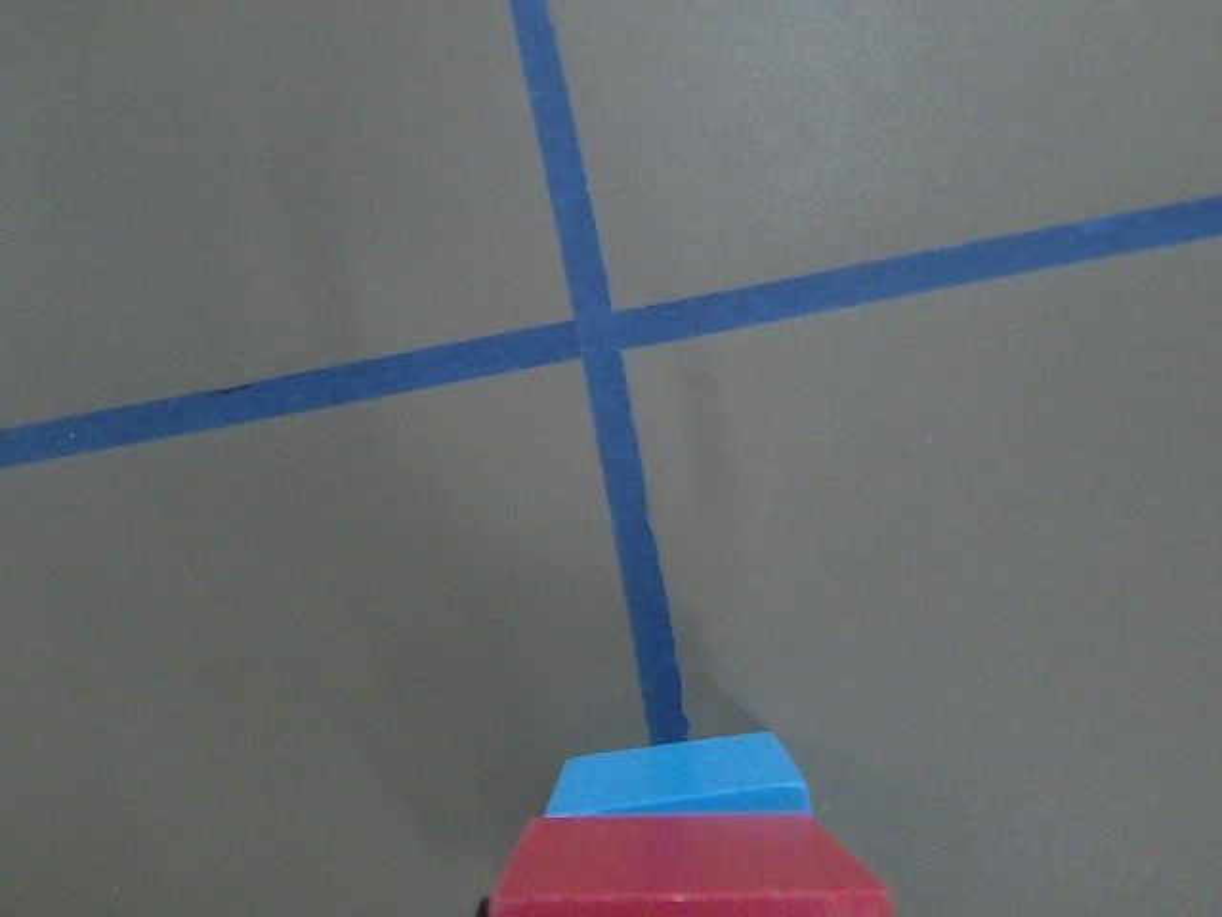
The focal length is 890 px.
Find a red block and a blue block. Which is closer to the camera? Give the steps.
Red block: pixel (608, 864), depth: about 13.5 cm
Blue block: pixel (749, 772), depth: about 17.5 cm
Compare the depths: 13.5 < 17.5
Closer to the camera: red block
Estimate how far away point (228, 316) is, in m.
0.227
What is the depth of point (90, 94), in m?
0.234
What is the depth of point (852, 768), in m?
0.210
